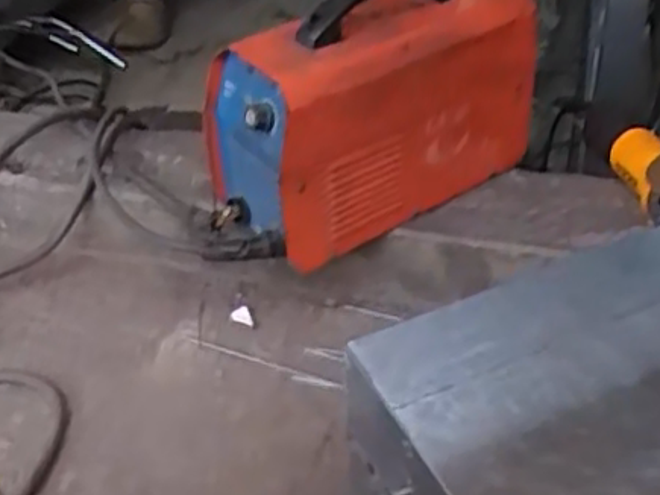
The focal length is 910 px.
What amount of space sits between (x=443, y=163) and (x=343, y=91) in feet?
0.578

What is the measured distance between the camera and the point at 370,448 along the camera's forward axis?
50.2 cm

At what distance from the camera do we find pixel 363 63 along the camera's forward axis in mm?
839

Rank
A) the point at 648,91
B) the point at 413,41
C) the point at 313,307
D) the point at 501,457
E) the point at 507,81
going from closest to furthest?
the point at 501,457, the point at 413,41, the point at 507,81, the point at 313,307, the point at 648,91

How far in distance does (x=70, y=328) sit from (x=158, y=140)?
0.244 meters

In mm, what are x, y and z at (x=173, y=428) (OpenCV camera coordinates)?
(-152, 176, 889)

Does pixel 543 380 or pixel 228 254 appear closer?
pixel 543 380

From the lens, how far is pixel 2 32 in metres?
1.986

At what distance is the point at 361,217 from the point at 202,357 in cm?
22.5

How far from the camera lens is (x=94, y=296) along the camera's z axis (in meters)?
1.069

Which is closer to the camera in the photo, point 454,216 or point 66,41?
point 454,216

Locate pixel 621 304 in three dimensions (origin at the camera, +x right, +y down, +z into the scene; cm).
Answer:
(19.2, 3.7, 60.3)

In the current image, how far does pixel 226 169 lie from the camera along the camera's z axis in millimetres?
936

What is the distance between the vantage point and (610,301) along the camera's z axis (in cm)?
60.1

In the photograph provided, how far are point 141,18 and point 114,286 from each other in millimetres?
1270

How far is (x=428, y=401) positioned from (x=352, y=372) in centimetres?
8.1

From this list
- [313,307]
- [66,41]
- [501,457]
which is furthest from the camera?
[66,41]

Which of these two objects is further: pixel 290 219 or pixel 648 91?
pixel 648 91

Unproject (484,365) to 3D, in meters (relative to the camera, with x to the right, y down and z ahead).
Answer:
(0.095, 0.072, 0.561)

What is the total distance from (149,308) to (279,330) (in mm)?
159

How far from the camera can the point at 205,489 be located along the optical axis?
829 mm

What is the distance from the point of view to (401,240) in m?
0.954

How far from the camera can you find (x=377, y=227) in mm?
945
